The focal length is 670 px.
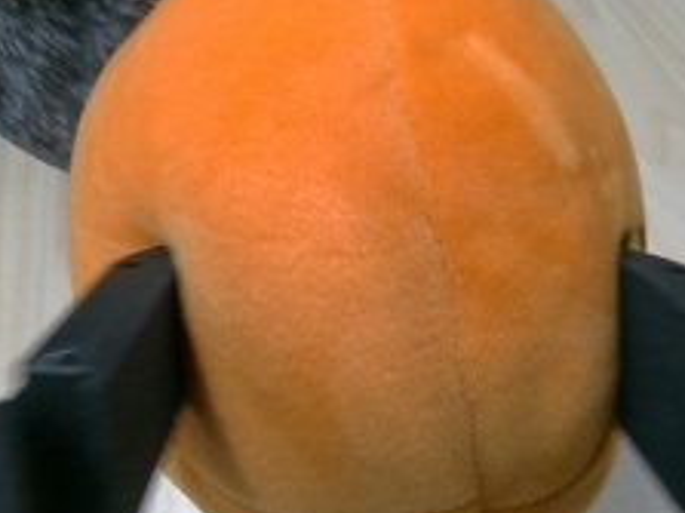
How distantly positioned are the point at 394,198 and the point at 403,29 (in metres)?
0.021

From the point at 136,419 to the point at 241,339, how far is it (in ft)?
0.051

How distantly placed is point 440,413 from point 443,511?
0.043ft

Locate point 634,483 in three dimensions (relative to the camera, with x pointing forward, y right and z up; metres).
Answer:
(0.163, 0.070, -0.055)

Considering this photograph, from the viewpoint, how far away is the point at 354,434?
80 mm

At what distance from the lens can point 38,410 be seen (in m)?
0.064

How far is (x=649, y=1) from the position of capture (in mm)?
284

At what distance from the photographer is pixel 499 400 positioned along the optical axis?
8.1cm

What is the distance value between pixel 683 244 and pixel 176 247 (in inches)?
6.85

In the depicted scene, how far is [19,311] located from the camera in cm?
20.3

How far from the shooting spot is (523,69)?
84 millimetres

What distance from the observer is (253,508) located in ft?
0.287

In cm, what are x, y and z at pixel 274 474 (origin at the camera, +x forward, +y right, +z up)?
(8.4, -0.8, -2.7)

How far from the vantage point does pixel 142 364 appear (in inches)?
2.87

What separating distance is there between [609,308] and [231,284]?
50 mm

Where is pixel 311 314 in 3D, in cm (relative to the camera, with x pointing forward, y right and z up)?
(7.8, -0.4, -0.7)

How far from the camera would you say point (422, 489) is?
82 millimetres

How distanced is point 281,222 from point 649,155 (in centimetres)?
19.1
